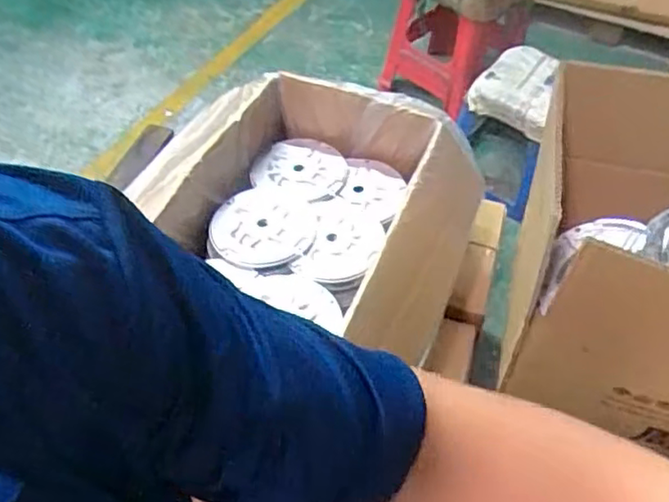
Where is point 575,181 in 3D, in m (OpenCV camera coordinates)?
(0.293, -0.084, 0.790)

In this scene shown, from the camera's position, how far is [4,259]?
0.738 feet

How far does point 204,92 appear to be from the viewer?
6.802 ft

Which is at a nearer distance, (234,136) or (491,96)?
(234,136)

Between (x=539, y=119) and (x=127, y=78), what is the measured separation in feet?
4.386

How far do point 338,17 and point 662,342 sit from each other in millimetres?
2086

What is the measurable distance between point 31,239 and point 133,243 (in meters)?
0.039

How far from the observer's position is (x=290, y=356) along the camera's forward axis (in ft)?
1.023

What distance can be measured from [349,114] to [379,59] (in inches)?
54.93

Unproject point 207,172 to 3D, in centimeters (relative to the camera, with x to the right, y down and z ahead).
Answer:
(-16.6, -10.2, 85.0)

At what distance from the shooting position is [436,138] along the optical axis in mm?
886

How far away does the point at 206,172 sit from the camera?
2.779 ft

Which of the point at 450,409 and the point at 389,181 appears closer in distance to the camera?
the point at 450,409

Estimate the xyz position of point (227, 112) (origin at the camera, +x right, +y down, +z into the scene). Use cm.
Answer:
(-14.7, -19.1, 89.6)

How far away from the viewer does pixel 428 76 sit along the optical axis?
84.78 inches

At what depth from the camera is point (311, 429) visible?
0.982 ft

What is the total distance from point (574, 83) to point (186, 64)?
1719 millimetres

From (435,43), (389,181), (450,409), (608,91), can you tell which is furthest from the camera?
(435,43)

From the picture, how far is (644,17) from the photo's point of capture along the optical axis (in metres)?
2.162

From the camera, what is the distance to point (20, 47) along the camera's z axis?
2.229m

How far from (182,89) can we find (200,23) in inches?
13.87

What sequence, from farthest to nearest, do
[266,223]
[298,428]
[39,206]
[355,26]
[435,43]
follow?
[355,26], [435,43], [266,223], [298,428], [39,206]

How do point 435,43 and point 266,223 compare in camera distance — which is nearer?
point 266,223
